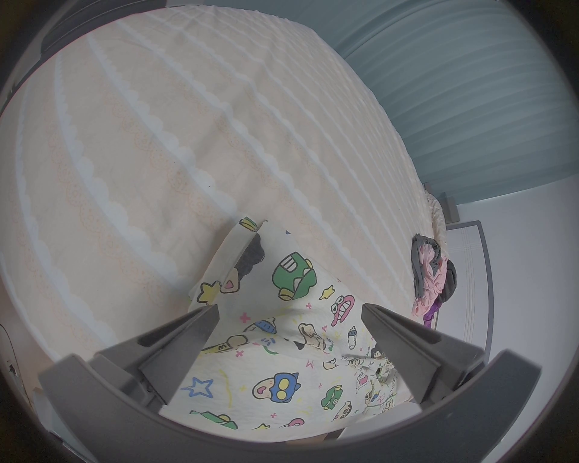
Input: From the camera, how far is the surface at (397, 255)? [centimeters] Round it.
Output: 37 centimeters
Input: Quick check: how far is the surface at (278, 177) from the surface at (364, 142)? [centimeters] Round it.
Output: 34 centimeters
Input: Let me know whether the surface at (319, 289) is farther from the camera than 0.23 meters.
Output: no
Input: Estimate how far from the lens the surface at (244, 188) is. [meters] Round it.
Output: 0.15 meters
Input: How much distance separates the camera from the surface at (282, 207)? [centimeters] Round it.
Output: 18 centimeters
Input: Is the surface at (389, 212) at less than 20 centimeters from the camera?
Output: no
